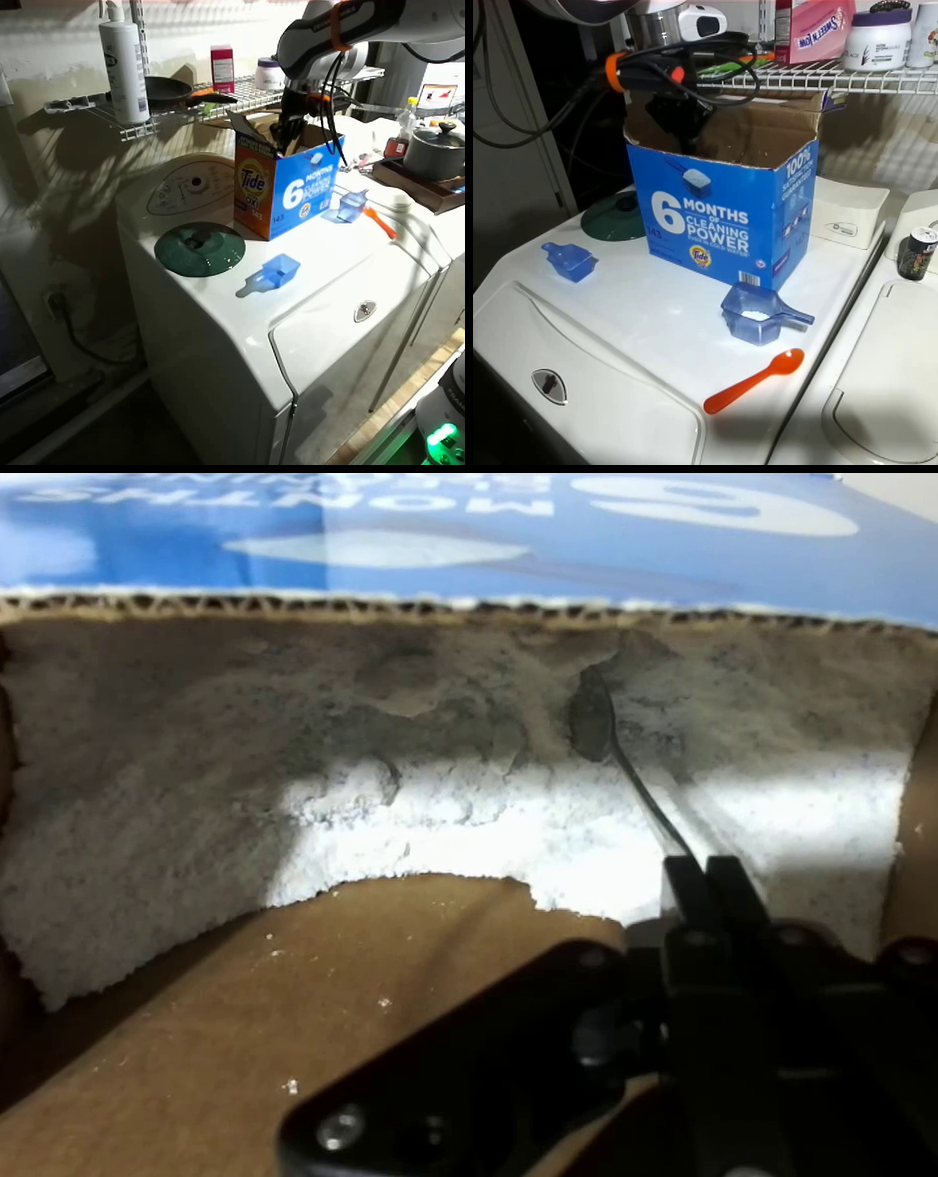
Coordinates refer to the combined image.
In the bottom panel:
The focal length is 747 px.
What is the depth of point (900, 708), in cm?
23.6
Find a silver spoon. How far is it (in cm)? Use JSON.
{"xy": [592, 719], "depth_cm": 28.2}
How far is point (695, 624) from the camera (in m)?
0.107
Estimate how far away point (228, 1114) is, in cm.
21.8
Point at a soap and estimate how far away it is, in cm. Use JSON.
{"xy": [454, 795], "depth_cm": 30.3}
